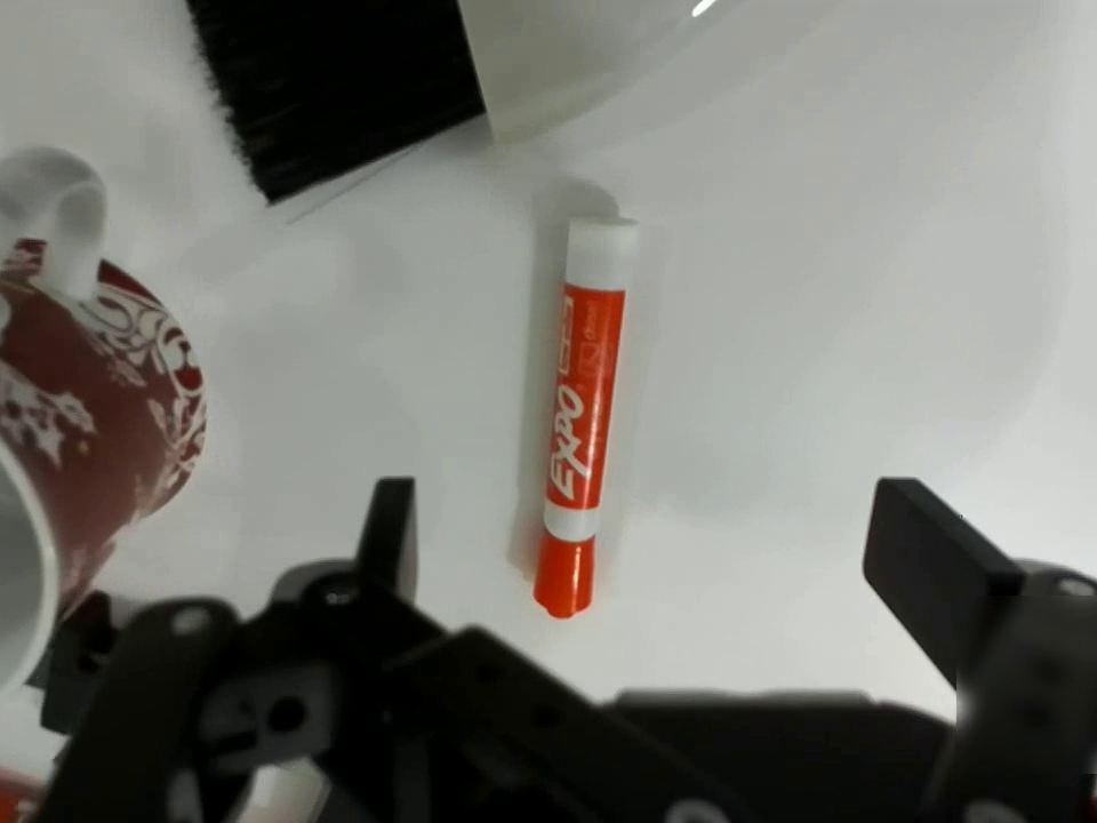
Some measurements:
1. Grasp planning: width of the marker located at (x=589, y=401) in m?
0.016
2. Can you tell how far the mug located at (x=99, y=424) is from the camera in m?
0.187
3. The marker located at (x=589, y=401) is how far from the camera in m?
0.230
